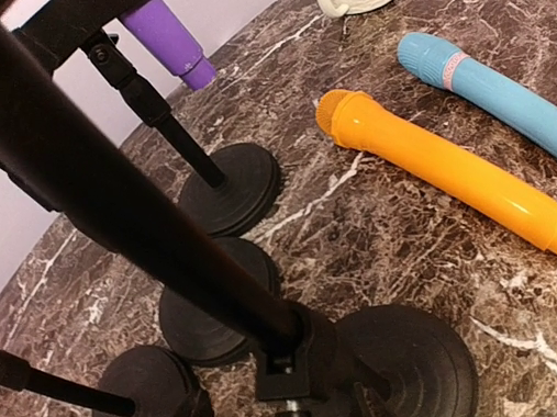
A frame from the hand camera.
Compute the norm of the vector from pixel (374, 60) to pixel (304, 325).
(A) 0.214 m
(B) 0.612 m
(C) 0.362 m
(C)
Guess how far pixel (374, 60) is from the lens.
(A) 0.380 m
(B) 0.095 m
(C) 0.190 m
(A)
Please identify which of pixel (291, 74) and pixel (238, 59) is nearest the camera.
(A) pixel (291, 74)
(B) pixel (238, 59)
(A)
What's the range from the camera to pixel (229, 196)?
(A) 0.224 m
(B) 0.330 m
(B)
